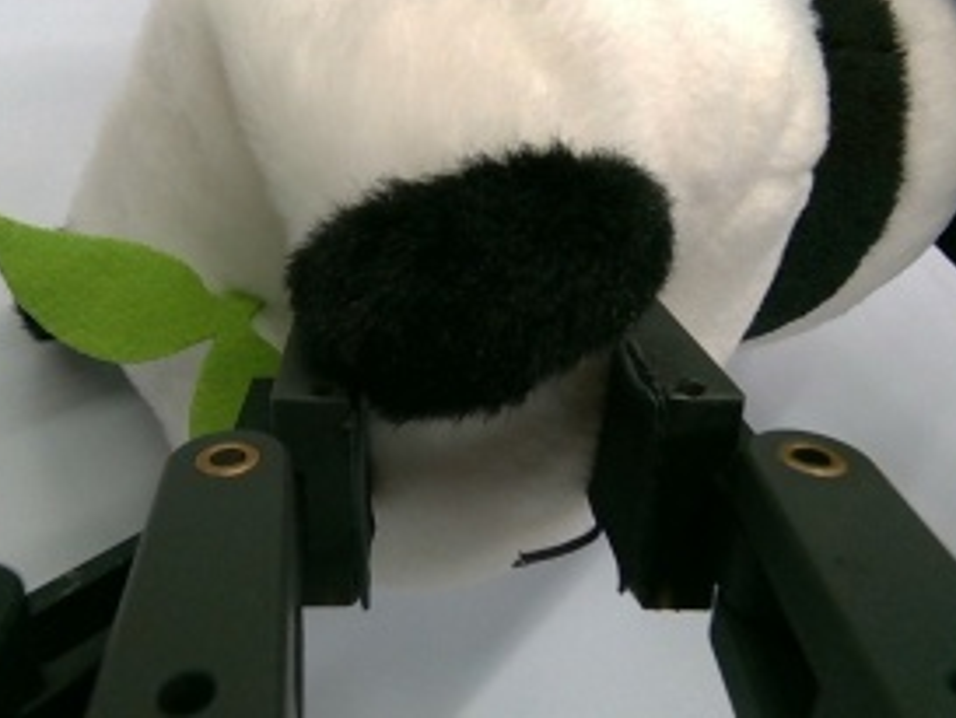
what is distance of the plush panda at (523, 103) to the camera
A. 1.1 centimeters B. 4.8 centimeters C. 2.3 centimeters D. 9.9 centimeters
D
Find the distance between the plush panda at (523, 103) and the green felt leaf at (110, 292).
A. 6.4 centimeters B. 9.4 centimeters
A
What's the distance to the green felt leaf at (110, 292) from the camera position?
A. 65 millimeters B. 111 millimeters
B
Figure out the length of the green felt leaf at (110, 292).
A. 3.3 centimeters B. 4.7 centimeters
A
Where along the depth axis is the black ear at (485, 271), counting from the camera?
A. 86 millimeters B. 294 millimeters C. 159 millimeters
A
